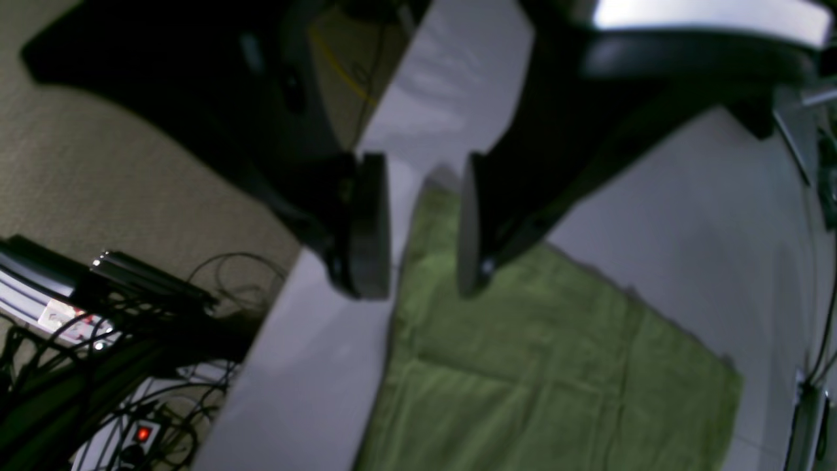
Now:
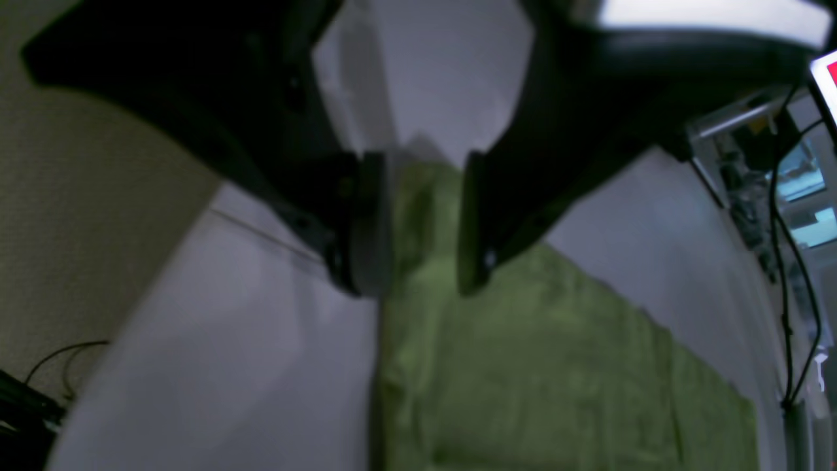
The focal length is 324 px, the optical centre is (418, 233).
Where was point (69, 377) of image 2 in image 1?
[220, 276]
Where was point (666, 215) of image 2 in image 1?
[708, 199]
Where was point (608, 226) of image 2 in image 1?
[616, 216]
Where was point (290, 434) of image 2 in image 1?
[351, 330]
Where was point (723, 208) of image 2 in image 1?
[809, 187]
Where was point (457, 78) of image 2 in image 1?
[481, 103]
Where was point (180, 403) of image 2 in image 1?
[309, 312]
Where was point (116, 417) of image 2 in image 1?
[286, 316]
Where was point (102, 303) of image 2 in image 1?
[243, 225]
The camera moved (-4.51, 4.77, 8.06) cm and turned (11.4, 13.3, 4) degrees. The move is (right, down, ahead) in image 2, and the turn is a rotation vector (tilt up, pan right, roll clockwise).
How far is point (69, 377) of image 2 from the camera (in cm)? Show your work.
Same point in image 1: (220, 276)
Lens distortion: too large to triangulate
Estimated depth: about 56.3 cm
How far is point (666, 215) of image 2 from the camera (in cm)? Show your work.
Same point in image 1: (708, 199)
Lens distortion: too large to triangulate
Estimated depth: about 38.8 cm
